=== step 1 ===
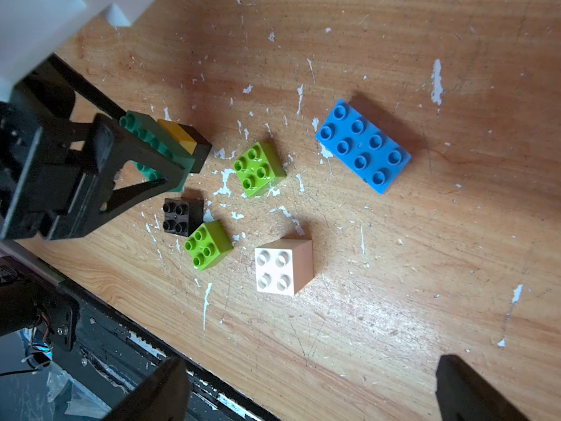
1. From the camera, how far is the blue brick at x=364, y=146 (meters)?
0.188 m
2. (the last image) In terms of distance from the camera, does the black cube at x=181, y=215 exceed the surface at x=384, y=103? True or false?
true
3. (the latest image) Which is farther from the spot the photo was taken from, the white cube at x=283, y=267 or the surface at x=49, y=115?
the white cube at x=283, y=267
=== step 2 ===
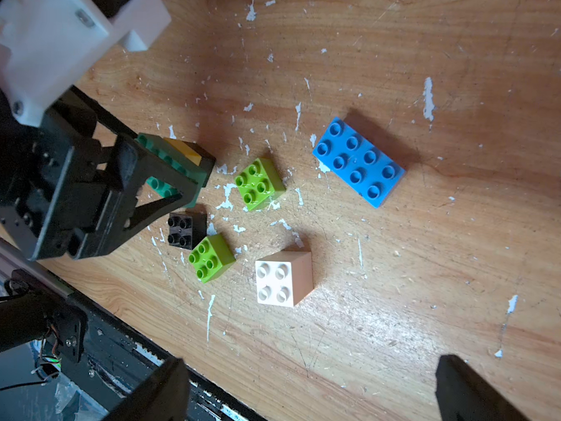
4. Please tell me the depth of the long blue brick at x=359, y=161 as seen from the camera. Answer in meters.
0.194 m
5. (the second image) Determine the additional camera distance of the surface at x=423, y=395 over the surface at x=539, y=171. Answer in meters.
0.042 m
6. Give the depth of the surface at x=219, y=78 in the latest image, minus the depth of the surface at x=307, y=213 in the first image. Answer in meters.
0.046 m
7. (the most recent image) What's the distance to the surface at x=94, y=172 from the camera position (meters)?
0.170 m
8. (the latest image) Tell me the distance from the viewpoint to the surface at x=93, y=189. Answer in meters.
0.175 m
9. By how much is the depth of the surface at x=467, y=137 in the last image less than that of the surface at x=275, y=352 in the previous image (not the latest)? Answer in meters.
0.085 m
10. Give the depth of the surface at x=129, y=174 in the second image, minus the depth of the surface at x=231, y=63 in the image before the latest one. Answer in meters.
-0.077 m
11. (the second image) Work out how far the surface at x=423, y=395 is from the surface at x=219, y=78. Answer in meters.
0.310 m
